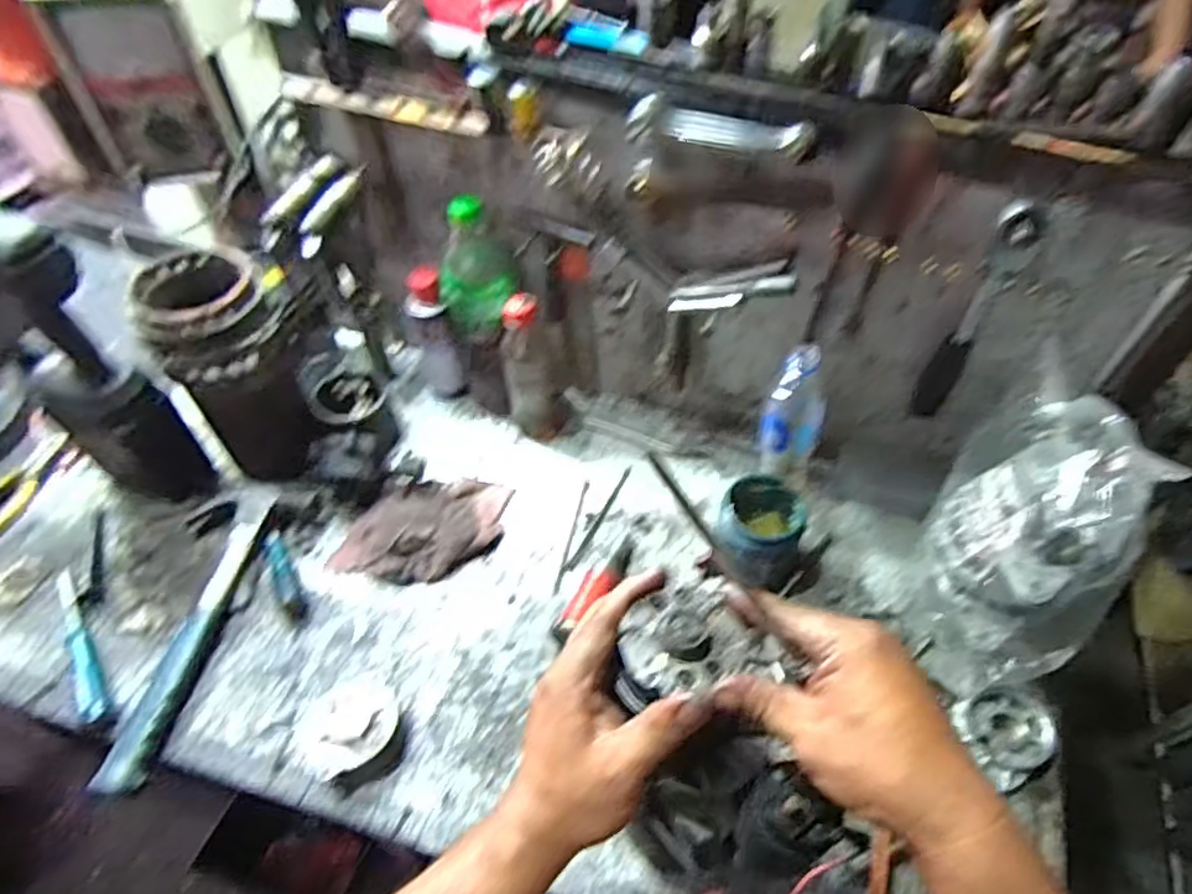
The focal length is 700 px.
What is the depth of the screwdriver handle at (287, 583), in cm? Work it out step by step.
Edges: (268, 533), (299, 624)
True size across the line of sight ≈ 10.3 cm
Size in the image = √((299 − 268)² + (624 − 533)²) = 96 px
Distance from the camera = focal length × true size / size in the image = 700 × 10.3 / 96 = 75.1 cm
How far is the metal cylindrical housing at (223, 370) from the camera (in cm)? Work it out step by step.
Edges: (142, 267), (304, 474)
True size across the line of sight ≈ 29.6 cm
Size in the image = √((304 − 142)² + (474 − 267)²) = 263 px
Distance from the camera = focal length × true size / size in the image = 700 × 29.6 / 263 = 78.8 cm
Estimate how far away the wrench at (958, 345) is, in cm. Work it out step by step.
Edges: (1034, 202), (925, 419)
True size across the line of sight ≈ 23.7 cm
Size in the image = √((1034 − 925)² + (419 − 202)²) = 243 px
Distance from the camera = focal length × true size / size in the image = 700 × 23.7 / 243 = 68.3 cm
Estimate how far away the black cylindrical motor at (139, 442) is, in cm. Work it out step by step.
Edges: (60, 361), (192, 501)
True size across the line of sight ≈ 21.5 cm
Size in the image = √((192 − 60)² + (501 − 361)²) = 192 px
Distance from the camera = focal length × true size / size in the image = 700 × 21.5 / 192 = 78.4 cm
